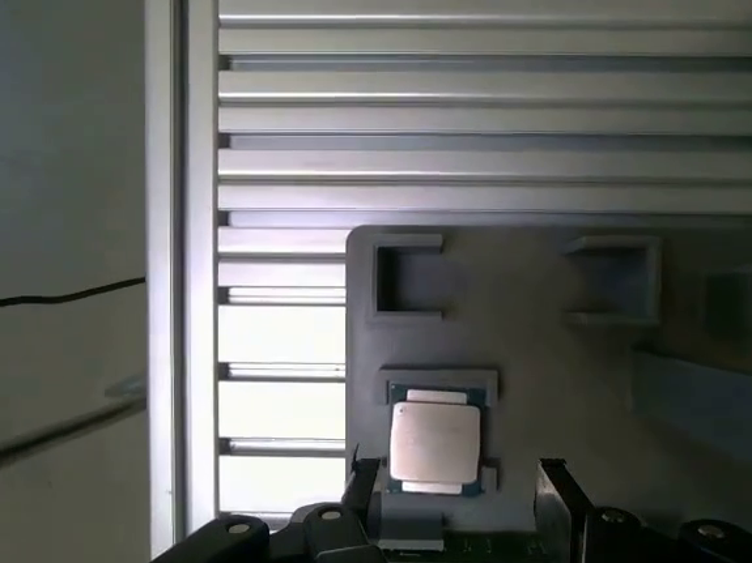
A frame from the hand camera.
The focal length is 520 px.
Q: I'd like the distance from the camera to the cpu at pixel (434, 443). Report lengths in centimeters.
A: 24.5 cm
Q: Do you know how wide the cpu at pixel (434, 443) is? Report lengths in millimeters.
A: 42 mm
